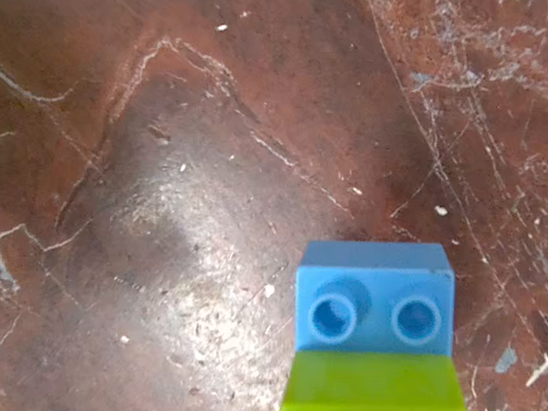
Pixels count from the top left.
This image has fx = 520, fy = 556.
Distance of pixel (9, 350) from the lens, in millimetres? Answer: 190 mm.
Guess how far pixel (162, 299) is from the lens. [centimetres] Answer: 17.6 cm.
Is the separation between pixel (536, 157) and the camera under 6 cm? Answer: No.
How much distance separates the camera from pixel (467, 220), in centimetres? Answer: 15.2 cm.
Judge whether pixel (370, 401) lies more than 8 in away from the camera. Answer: No.
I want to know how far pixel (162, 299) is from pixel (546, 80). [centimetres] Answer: 13.5 cm.
